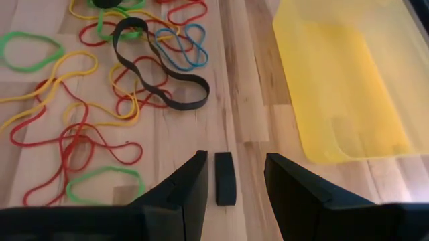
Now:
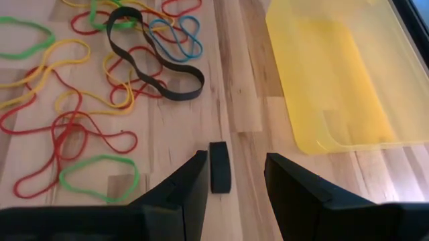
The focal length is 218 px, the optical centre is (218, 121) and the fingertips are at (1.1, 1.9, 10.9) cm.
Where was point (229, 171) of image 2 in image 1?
[234, 182]
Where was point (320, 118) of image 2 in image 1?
[328, 126]
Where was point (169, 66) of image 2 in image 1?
[174, 76]
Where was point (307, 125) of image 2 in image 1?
[315, 135]
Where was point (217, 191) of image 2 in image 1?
[222, 203]
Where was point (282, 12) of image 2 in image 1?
[289, 17]
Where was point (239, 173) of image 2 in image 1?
[244, 184]
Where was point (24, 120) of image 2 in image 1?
[34, 133]
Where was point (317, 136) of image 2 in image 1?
[325, 145]
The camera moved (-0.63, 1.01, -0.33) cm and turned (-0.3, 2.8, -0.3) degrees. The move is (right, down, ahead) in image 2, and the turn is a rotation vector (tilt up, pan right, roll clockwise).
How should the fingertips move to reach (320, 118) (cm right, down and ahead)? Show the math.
Same point in image 1: (328, 126)
Lens distortion: small
Corrected for the turn = (328, 126) rotated by (0.3, -2.8, 0.3) degrees = (315, 125)
Parallax in y = 125 - 118 = 7 px, too small to triangulate
Depth: about 22.0 cm
Right of the camera = (x - centre x) * depth / focal length = (320 - 218) * 22.0 / 218 = 10.3 cm
Down from the camera = (y - centre y) * depth / focal length = (118 - 121) * 22.0 / 218 = -0.3 cm
From the fingertips = (right, down, depth) - fingertips = (10.3, -0.3, 22.0) - (1.1, 1.9, 10.9) = (9.2, -2.2, 11.1) cm
Would the fingertips close on that exact spot? no
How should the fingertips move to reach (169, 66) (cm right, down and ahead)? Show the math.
Same point in image 1: (174, 76)
Lens distortion: small
Corrected for the turn = (174, 76) rotated by (0.3, -2.8, 0.3) degrees = (163, 74)
Parallax in y = 74 - 66 = 8 px, too small to triangulate
Depth: about 27.0 cm
Right of the camera = (x - centre x) * depth / focal length = (169 - 218) * 27.0 / 218 = -6.1 cm
Down from the camera = (y - centre y) * depth / focal length = (66 - 121) * 27.0 / 218 = -6.8 cm
From the fingertips = (right, down, depth) - fingertips = (-6.1, -6.8, 27.0) - (1.1, 1.9, 10.9) = (-7.2, -8.7, 16.1) cm
Would the fingertips close on that exact spot? no
